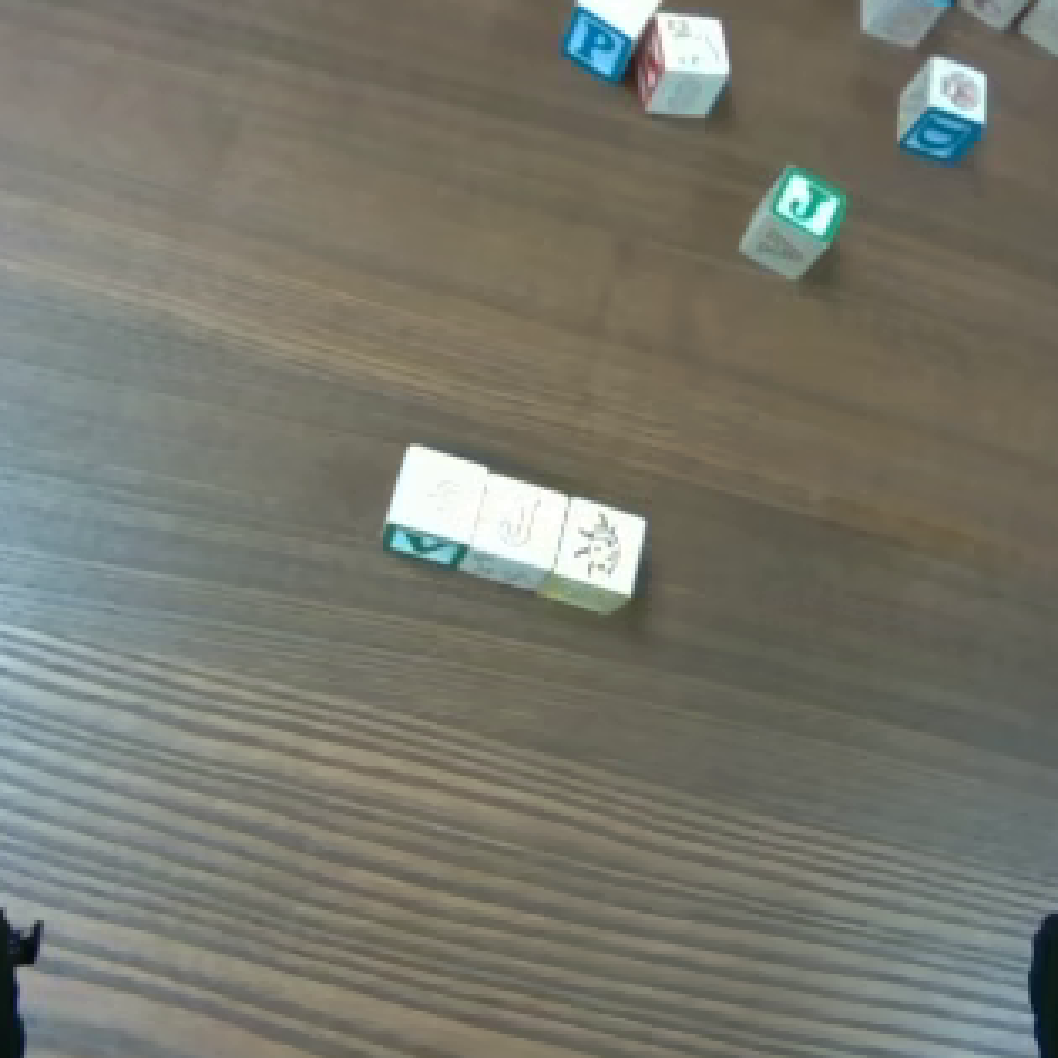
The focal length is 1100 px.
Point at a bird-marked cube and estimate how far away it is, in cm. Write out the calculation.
Pixel: (942, 109)
Opposite edges: (901, 96), (981, 123)
Apparent span = √((981 - 901)² + (123 - 96)²) = 84 px
Physical span ≈ 3.9 cm
Depth = focal length · physical span / apparent span = 1100 · 3.9 / 84 = 51.1 cm
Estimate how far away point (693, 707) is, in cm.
41.1
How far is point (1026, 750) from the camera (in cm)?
44.1
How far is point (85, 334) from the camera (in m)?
0.396
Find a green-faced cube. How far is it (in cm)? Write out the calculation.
Pixel: (434, 502)
Opposite edges: (422, 557), (447, 456)
Apparent span = √((447 - 422)² + (557 - 456)²) = 104 px
Physical span ≈ 3.7 cm
Depth = focal length · physical span / apparent span = 1100 · 3.7 / 104 = 39.1 cm
